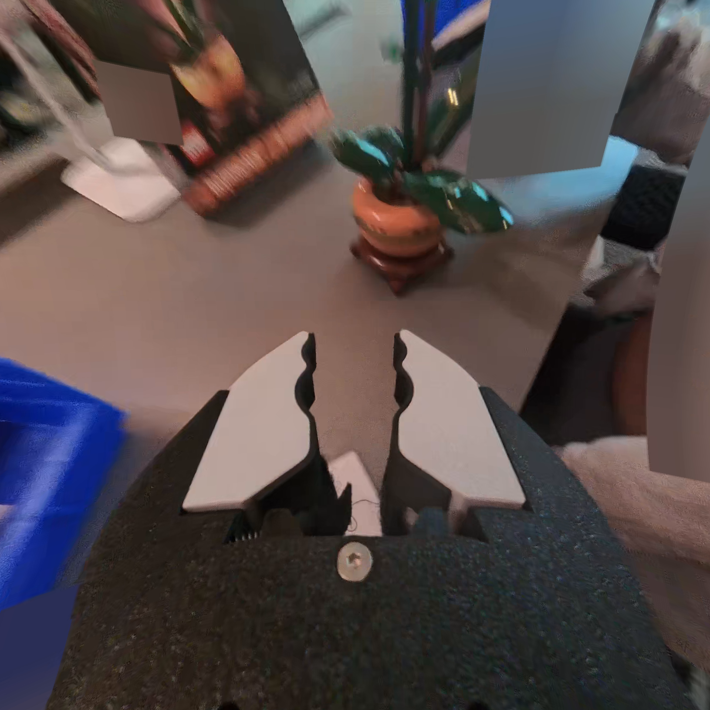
Prompt: Which has more distance from the camera: point column 80, row 76 or point column 709, row 642?
Response: Point column 80, row 76 is the more distant one.

Prompt: Now find how far point column 111, row 465 is from point column 709, row 642.
Response: Estimated: 0.414 m.

Prompt: is point column 111, row 465 nearer to camera compared to point column 635, row 518
Response: no

Prompt: For this image, determine the depth of point column 531, row 660.
Response: About 0.040 m from the camera.

Prompt: Please determine how far apart point column 80, row 76 and point column 531, row 660 are.
Response: Roughly 2.262 m.

Prompt: Which is nearest the camera out of point column 134, row 158 and point column 690, row 496?
Response: That would be point column 690, row 496.

Prompt: dist point column 690, row 496 to point column 635, row 518?
Response: Best guess: 0.032 m.

